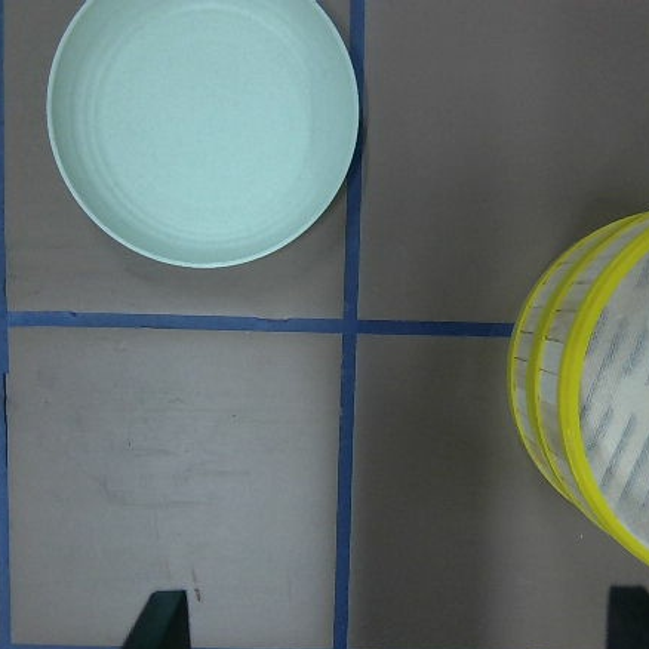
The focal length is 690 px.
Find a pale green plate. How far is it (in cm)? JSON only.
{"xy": [203, 117], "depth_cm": 46.3}
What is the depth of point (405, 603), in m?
0.495
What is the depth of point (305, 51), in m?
0.455
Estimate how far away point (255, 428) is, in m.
0.484
